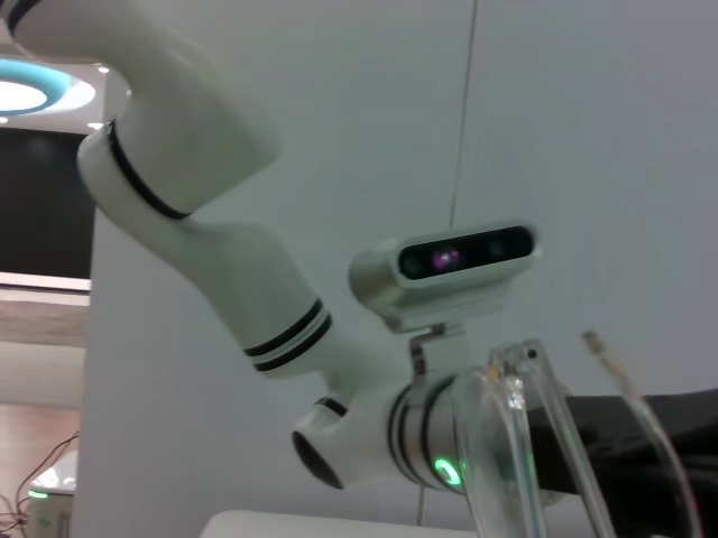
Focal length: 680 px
| the spot at pixel (5, 198) range from camera | 15 ft |
| lens-to-spot at pixel (27, 467) distance | 11 ft |
| which farther the spot at pixel (66, 168) vs the spot at pixel (664, 36) | the spot at pixel (66, 168) |
| estimated 3D distance, the spot at pixel (5, 198) to the spot at pixel (376, 517) | 15 ft |
| greater camera distance (the spot at pixel (376, 517), the spot at pixel (1, 205)) | the spot at pixel (1, 205) |
| Euclidean distance the spot at pixel (560, 158) to the spot at pixel (66, 168) | 14 ft |
